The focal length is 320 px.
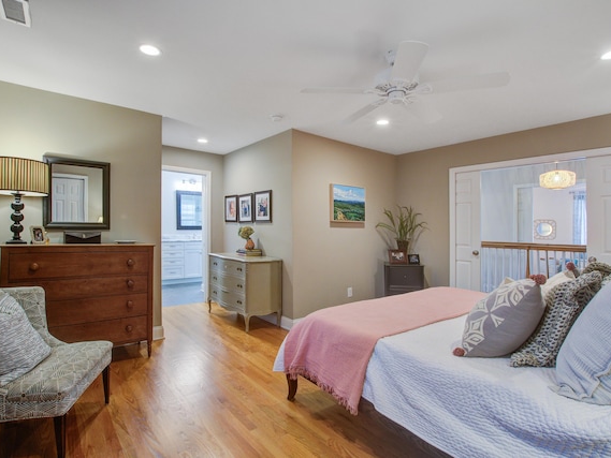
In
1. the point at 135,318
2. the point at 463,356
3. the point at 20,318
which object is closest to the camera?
the point at 463,356

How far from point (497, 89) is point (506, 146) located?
153 centimetres

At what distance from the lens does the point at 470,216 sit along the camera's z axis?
14.2 ft

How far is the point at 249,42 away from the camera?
2030mm

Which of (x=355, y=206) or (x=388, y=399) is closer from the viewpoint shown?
(x=388, y=399)

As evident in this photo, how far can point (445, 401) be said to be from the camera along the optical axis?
1.34m

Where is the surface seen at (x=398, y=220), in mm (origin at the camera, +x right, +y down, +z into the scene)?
(1478, -138, 5064)

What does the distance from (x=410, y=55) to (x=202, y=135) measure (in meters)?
2.97

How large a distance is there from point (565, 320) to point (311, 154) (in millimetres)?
3124

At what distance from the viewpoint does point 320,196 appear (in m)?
4.07

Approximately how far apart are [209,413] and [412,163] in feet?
14.2

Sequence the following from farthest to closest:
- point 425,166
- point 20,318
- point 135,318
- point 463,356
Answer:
point 425,166
point 135,318
point 20,318
point 463,356

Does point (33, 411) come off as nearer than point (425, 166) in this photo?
Yes

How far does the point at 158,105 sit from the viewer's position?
307 cm

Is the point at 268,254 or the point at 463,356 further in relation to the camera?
the point at 268,254

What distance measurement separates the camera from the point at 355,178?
4518 mm

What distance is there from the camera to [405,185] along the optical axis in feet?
16.6

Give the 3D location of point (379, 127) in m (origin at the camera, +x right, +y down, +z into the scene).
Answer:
(0.86, -1.19, 3.72)

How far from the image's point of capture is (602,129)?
3335 mm

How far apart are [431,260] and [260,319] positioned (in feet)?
8.60

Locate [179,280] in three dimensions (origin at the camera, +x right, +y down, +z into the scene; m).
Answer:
(-2.69, 1.10, 6.73)

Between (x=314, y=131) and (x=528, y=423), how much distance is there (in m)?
3.40

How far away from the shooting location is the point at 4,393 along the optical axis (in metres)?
1.47
